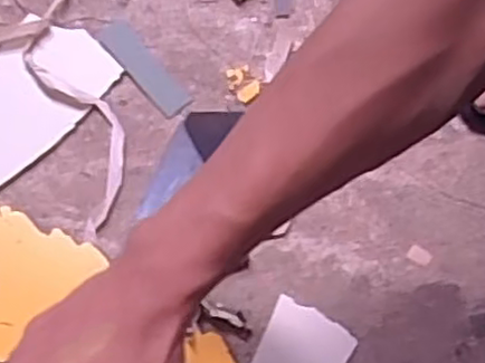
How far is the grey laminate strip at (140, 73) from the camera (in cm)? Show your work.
Endpoints: (105, 24), (181, 111)
Actual span: about 10.7 cm
Span in pixels = sqrt((181 - 105)^2 + (111 - 24)^2) = 116 px
Focal length: about 740 px
Depth = focal length * actual span / span in pixels = 740 * 10.7 / 116 = 68.3 cm
